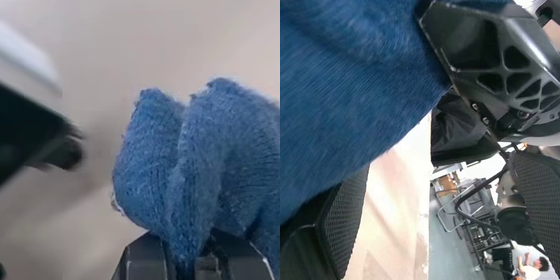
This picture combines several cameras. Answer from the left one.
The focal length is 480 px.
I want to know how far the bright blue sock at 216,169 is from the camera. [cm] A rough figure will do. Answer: 9 centimeters.
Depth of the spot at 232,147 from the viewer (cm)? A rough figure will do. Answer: Maybe 10 centimeters.
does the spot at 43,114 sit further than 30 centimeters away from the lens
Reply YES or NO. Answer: NO
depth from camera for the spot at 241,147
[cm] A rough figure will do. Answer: Maybe 10 centimeters.
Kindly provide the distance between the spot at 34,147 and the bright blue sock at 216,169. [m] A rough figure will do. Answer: I'd say 0.07 meters.
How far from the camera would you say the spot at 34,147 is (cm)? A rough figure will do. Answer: I'd say 14 centimeters.
